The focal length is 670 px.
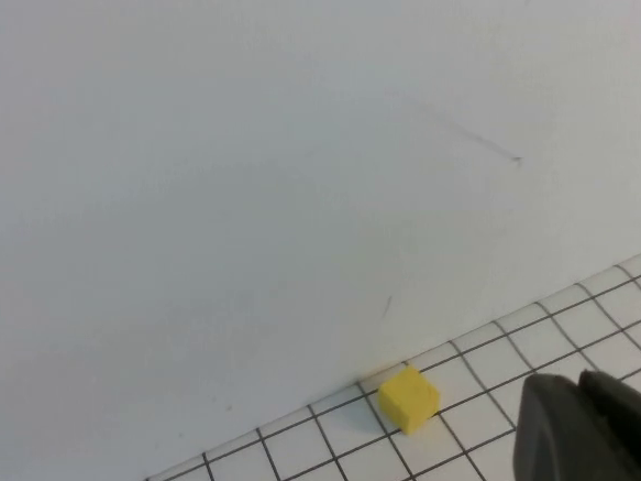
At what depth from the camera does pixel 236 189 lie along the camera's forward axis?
39.0 cm

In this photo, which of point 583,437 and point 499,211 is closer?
point 583,437

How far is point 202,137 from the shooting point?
0.353 m

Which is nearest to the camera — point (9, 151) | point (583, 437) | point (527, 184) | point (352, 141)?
point (583, 437)

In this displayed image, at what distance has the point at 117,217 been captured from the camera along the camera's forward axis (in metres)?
0.366

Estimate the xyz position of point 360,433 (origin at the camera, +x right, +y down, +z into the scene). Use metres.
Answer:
(0.035, 0.171, 0.594)

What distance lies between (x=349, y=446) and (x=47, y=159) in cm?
37.7

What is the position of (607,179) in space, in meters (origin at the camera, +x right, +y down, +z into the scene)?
(0.239, -0.050, 0.563)

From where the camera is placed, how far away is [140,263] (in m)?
0.397

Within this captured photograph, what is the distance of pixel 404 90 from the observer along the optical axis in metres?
0.395

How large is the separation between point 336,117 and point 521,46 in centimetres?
12.8

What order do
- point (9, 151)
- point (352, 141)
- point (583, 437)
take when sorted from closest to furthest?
point (583, 437) < point (9, 151) < point (352, 141)

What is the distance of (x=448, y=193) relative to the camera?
48.0 cm

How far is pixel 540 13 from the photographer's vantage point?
1.334 feet

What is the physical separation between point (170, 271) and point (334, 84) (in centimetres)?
15.1

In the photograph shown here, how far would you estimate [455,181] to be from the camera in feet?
1.560

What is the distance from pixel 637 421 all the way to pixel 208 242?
334mm

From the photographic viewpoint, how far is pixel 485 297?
1.982 feet

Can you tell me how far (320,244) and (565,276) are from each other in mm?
300

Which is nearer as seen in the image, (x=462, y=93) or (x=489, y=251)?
(x=462, y=93)

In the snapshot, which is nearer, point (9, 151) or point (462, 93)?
point (9, 151)

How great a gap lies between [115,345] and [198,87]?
0.192 meters

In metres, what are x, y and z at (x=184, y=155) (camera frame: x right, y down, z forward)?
(-0.072, -0.045, 0.356)
